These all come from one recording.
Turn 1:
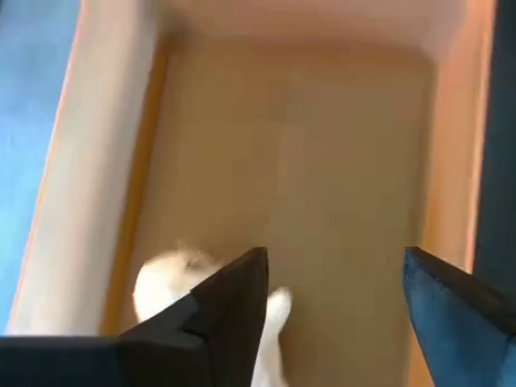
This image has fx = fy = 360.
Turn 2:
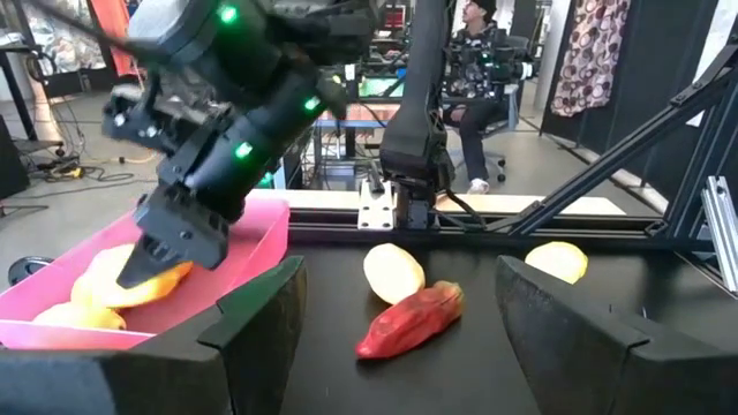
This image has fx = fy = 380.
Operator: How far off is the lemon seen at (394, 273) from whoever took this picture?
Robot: 0.392m
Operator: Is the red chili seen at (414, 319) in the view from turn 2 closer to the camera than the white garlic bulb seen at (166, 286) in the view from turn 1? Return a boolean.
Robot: false
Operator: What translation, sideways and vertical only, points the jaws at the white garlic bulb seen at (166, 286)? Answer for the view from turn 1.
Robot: 0.077m to the left / 0.041m down
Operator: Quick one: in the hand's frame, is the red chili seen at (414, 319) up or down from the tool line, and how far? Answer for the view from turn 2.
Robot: 0.156m down
